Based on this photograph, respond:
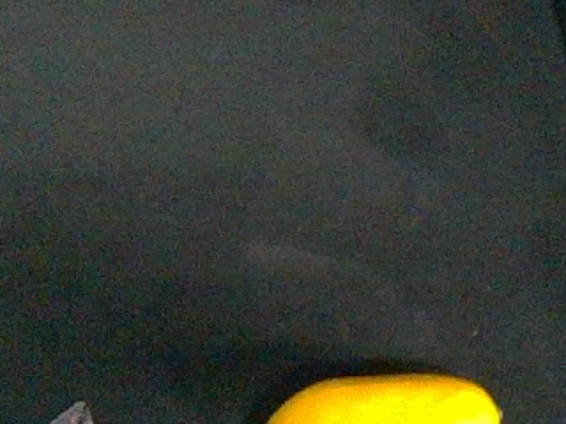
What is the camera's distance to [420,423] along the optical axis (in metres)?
0.329

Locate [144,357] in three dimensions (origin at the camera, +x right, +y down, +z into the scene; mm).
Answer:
(-78, 82, 395)

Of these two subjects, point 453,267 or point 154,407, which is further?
point 453,267

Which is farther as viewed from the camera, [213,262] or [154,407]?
[213,262]

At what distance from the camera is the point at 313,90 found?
52.3cm

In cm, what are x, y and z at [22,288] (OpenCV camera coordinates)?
(-15.0, 4.5, 40.9)

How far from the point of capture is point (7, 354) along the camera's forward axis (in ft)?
1.269

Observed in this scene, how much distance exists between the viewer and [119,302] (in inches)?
16.23

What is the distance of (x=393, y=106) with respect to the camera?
52.7 centimetres

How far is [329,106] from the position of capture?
0.518 metres

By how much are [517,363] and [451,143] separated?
0.171 meters

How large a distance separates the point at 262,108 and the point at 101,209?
13.6 cm

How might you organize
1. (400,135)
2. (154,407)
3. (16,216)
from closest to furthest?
(154,407), (16,216), (400,135)

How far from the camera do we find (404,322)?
432 millimetres

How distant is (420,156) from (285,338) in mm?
177

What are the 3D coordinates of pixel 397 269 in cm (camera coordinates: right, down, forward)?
(7.4, 3.8, 45.3)

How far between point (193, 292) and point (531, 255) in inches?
9.12

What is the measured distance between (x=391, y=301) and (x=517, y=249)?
105mm

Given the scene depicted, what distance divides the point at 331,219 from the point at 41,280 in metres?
0.183

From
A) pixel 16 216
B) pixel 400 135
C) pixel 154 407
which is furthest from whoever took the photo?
pixel 400 135

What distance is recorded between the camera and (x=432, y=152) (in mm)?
510

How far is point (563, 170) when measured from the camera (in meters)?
0.522
